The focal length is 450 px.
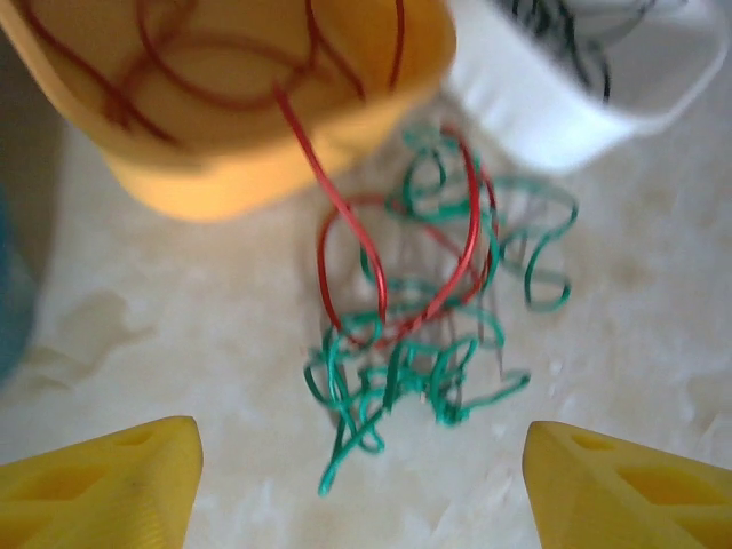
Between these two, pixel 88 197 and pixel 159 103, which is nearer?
pixel 88 197

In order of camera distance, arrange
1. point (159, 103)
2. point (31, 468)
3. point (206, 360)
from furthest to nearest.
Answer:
point (159, 103)
point (206, 360)
point (31, 468)

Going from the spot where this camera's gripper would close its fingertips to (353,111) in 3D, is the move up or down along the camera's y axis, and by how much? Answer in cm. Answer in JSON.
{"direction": "up", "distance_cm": 9.6}

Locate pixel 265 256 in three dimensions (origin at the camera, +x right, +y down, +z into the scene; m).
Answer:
(-0.041, -0.010, 0.202)

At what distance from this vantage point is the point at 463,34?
223mm

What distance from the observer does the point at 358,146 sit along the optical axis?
206 mm

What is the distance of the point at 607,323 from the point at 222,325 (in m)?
0.201

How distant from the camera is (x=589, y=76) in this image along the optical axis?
1.025ft

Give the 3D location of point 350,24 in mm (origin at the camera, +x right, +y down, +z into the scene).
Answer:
(-4, -135, 237)

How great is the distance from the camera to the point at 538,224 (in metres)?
0.255

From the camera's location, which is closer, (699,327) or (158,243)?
(158,243)

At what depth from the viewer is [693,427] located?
23.6 cm

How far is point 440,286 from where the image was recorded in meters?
0.222

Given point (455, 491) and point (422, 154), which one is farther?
point (422, 154)

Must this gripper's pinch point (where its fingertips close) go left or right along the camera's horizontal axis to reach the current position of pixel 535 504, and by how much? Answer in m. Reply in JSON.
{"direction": "right", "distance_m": 0.035}

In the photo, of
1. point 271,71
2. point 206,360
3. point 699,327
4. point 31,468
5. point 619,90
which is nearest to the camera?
point 31,468

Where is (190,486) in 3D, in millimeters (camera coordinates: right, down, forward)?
(-34, 42, 91)

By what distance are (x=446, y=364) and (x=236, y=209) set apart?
117mm

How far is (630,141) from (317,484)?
0.299 metres

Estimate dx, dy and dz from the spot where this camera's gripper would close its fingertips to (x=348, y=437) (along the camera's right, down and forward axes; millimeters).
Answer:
(-5, 31, 91)

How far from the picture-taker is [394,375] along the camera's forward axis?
0.191 m

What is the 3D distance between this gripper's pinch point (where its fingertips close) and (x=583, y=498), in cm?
4.2

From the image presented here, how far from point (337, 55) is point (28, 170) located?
161 mm

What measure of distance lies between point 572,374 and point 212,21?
0.261 metres

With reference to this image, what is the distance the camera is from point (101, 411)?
0.535ft

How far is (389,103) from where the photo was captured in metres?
0.174
